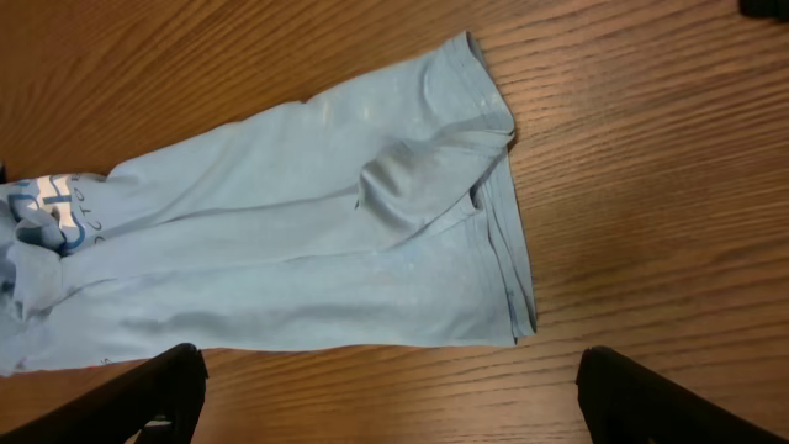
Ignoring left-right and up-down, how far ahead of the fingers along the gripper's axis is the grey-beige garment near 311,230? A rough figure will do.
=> about 0.21 m
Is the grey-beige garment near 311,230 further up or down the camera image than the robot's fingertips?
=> up
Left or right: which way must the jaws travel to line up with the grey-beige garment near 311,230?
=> left
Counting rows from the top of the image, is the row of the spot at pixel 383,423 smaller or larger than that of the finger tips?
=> larger
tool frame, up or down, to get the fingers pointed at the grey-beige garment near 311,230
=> down
